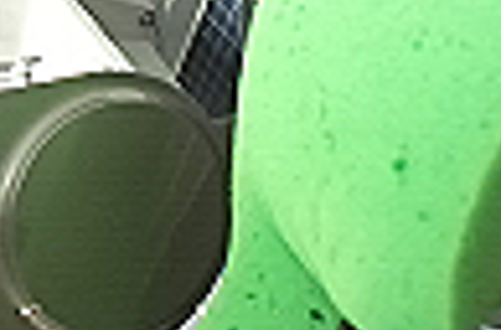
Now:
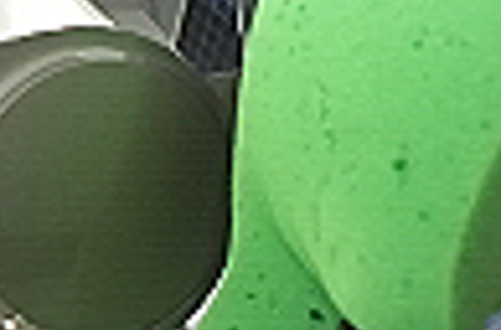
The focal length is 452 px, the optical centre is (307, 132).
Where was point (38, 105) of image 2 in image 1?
[76, 136]
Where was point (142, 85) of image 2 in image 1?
[159, 127]
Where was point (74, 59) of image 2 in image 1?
[106, 99]
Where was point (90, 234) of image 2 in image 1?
[100, 247]
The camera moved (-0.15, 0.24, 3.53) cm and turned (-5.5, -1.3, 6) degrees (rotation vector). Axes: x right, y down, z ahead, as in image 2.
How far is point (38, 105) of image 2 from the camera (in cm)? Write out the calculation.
Match in image 1: (76, 136)
Lens distortion: small
Corrected for the turn = (76, 136) rotated by (5.5, 1.3, -6) degrees = (88, 116)
Disparity in x = 88 − 38 = 50 px
Pixels from centre = 88 − 307 = -219 px
Depth = (focal length × move right − pixels from centre × move ahead) ÷ disparity = (452 × (-0.15) − (-219) × 3.53) ÷ 50 = (-67.8 − (-773.07)) ÷ 50 = 705.27 ÷ 50 = 14.1 cm
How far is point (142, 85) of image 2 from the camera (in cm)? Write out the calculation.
Match in image 1: (159, 127)
Lens distortion: small
Corrected for the turn = (159, 127) rotated by (5.5, 1.3, -6) degrees = (168, 99)
Disparity in x = 168 − 142 = 26 px
Pixels from centre = 168 − 307 = -139 px
Depth = (focal length × move right − pixels from centre × move ahead) ÷ disparity = (452 × (-0.15) − (-139) × 3.53) ÷ 26 = (-67.8 − (-490.67)) ÷ 26 = 422.87 ÷ 26 = 16.3 cm
